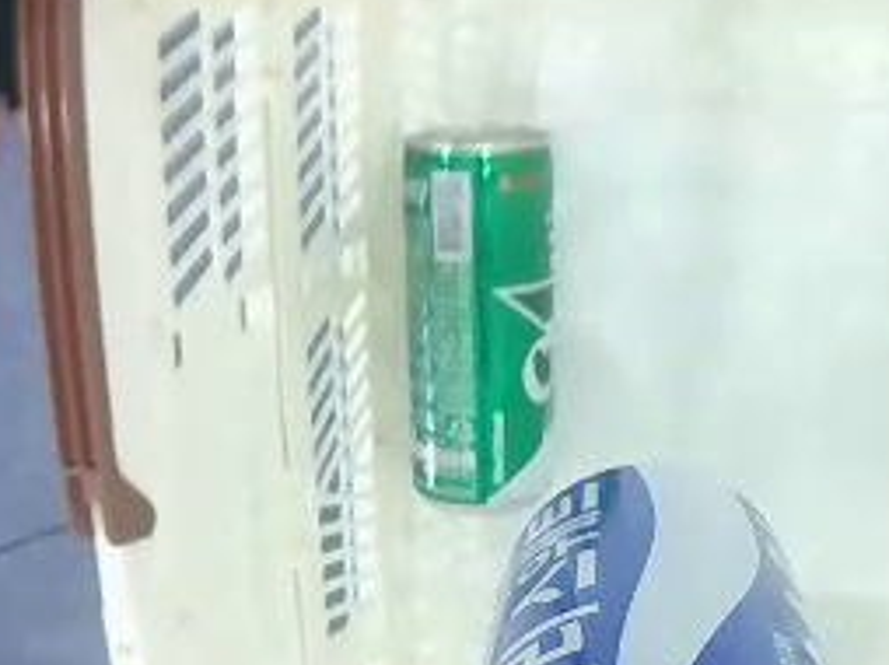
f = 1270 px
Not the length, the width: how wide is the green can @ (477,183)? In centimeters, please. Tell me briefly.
Approximately 4.9 centimetres.
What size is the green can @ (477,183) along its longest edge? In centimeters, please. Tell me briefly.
12.9 centimetres, roughly.
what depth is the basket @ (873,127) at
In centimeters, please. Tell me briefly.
It's 41.6 centimetres away.
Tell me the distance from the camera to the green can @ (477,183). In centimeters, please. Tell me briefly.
The green can @ (477,183) sits about 40.1 centimetres away.
